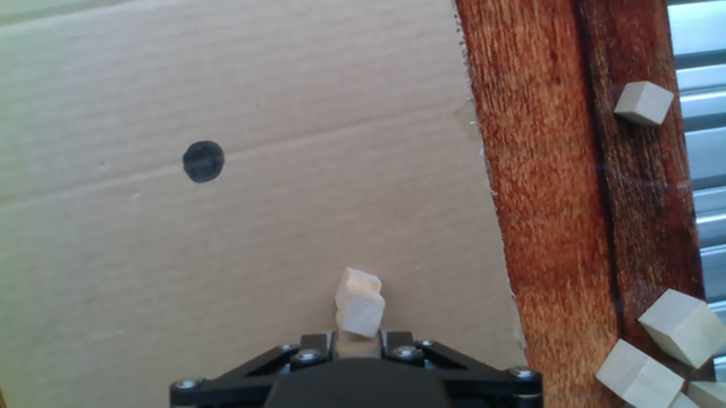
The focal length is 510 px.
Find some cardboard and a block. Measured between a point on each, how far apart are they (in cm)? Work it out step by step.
Cardboard: at (172, 272), depth ≈ 28.1 cm
Block: at (643, 103), depth ≈ 30.0 cm
Difference across the image ≈ 28.4 cm
Depth difference = 30.0 - 28.1 = 1.9 cm
Total distance = √(difference across the image² + depth difference²) = √(28.4² + 1.9²) = 28.5 cm
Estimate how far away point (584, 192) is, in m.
0.321
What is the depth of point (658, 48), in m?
0.320
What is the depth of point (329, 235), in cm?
29.2
